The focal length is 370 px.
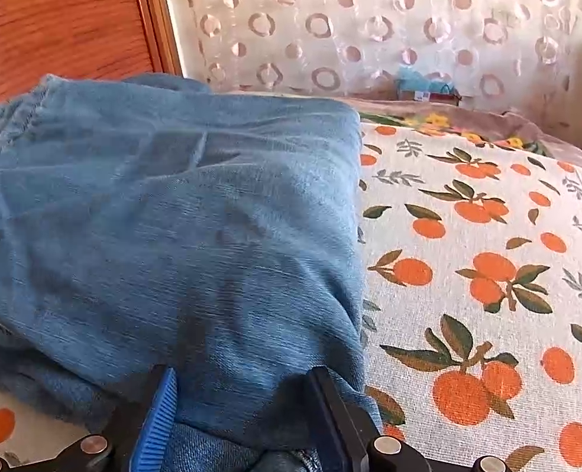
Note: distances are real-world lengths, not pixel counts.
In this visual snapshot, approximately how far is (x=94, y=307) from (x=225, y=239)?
0.060 m

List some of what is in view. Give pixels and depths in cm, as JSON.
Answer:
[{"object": "white bedspread", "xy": [539, 331], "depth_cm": 15.3}]

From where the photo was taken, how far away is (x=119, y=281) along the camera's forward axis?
132 mm

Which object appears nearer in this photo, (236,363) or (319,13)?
(236,363)

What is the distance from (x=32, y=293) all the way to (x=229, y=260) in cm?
9.2

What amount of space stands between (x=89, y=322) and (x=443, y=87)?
1.895 m

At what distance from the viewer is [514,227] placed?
8.65 inches

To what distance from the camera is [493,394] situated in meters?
0.129

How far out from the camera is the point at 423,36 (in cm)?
157.4

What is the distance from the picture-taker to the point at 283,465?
0.338 feet

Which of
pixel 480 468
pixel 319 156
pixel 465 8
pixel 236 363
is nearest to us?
pixel 480 468

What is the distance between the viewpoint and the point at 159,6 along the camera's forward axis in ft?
3.436

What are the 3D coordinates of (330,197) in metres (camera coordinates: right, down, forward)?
(0.020, -0.019, 0.179)

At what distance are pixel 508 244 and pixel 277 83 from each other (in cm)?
196.9

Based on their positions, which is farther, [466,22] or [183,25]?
[183,25]

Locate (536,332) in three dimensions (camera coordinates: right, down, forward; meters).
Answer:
(0.129, 0.043, 0.152)

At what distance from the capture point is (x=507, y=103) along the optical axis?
1578 millimetres

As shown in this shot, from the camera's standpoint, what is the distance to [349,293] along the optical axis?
14.3cm
